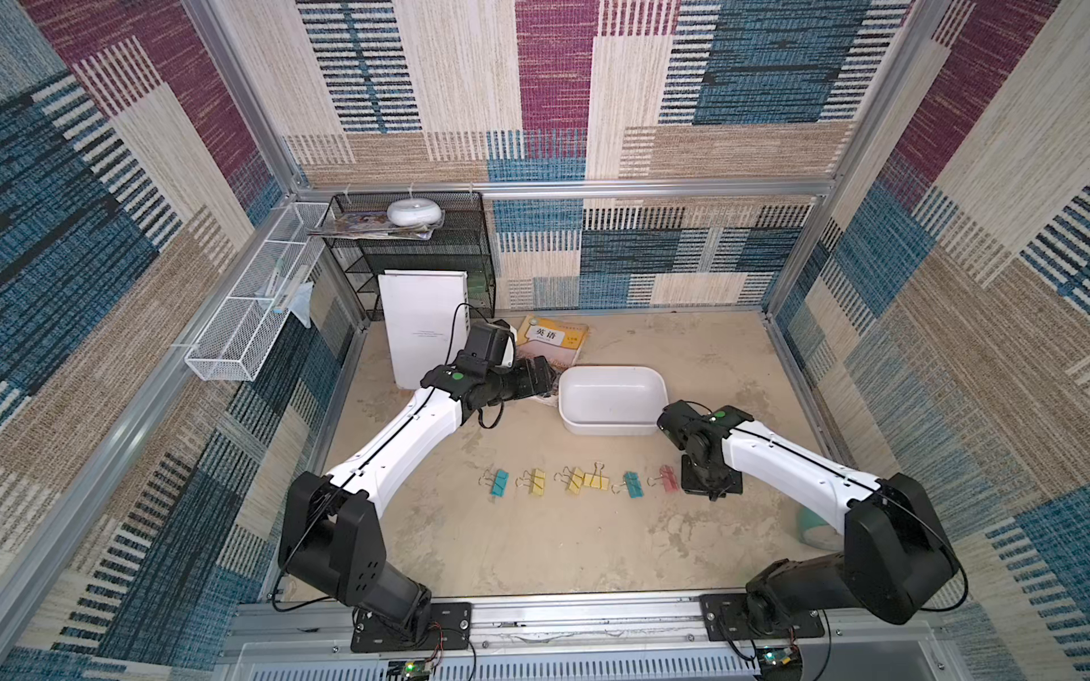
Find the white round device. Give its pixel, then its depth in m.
(411, 212), 0.876 m
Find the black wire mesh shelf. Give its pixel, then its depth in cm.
(460, 244), 110.0 cm
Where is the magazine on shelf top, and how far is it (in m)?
(376, 225), 0.920 m
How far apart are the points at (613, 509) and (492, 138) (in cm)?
80.0
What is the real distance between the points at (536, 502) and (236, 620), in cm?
56.8
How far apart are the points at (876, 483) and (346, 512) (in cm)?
55.4
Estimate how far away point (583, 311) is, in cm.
126.0
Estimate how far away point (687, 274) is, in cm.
118.9
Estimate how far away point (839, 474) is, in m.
0.49
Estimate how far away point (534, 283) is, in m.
1.19
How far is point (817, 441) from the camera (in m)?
0.99
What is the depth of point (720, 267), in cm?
116.4
